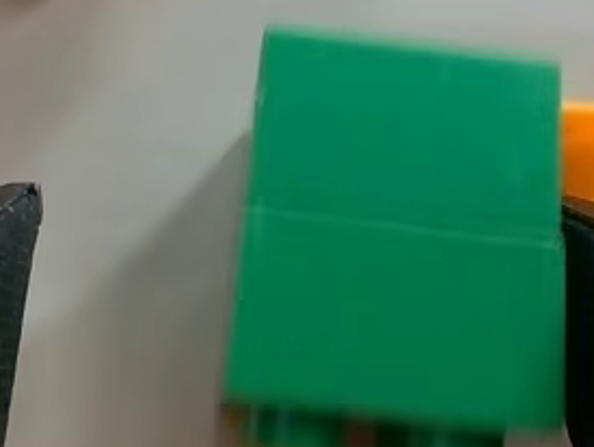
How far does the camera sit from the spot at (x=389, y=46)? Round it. 9 cm
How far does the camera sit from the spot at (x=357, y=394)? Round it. 8 cm
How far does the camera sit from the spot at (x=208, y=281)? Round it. 11 cm
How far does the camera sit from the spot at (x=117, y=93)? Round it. 11 cm
